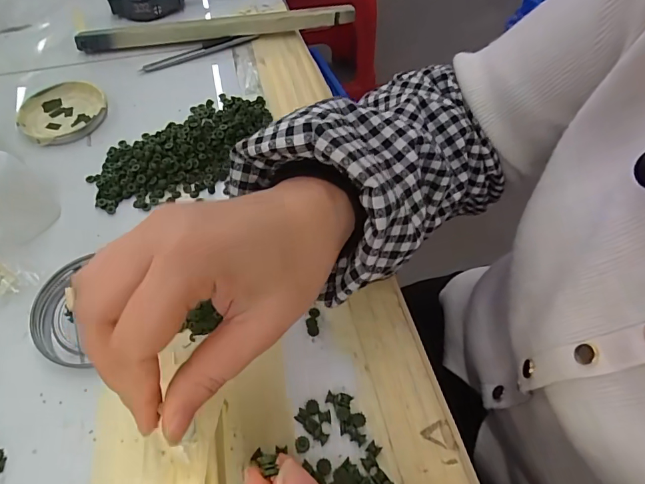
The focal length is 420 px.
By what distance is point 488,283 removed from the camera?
1.309 ft

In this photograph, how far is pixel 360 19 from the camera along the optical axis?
1316 mm

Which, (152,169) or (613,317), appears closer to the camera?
(613,317)

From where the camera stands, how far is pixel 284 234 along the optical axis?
0.572 ft

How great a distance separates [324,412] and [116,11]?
0.49 m

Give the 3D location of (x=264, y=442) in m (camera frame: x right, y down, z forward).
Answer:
(-0.032, 0.108, 0.228)

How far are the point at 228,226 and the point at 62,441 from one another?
172 mm

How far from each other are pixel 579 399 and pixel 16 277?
33.9 cm

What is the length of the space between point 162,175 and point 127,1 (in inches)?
10.52

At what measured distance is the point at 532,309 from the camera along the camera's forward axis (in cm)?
26.2

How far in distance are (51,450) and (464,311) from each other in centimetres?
34.3

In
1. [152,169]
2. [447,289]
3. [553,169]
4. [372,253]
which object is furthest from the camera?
[447,289]

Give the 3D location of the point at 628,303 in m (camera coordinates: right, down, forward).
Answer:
(0.139, 0.028, 0.218)

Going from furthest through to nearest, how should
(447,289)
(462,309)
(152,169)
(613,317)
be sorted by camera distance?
1. (447,289)
2. (462,309)
3. (152,169)
4. (613,317)

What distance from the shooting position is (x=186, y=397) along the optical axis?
161 millimetres

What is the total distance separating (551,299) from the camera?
0.25 m

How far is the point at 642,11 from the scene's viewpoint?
216mm

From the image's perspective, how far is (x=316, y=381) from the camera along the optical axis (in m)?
0.25

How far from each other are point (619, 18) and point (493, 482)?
1.049 feet

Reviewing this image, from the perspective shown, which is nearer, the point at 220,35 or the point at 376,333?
the point at 376,333

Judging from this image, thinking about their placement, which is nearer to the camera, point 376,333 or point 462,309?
point 376,333

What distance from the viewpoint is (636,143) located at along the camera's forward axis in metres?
0.22

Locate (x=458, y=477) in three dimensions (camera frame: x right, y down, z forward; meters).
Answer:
(0.067, 0.120, 0.231)
